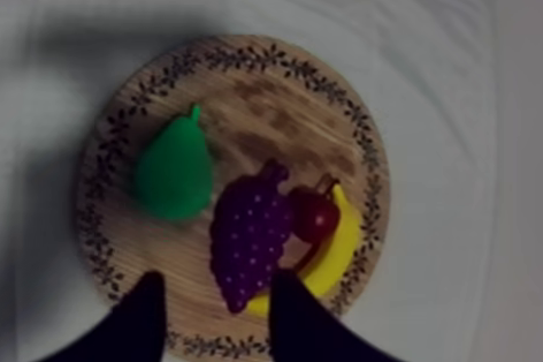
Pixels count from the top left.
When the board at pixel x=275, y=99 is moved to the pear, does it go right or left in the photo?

left

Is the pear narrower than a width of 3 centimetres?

no

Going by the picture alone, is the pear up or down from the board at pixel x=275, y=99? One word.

down

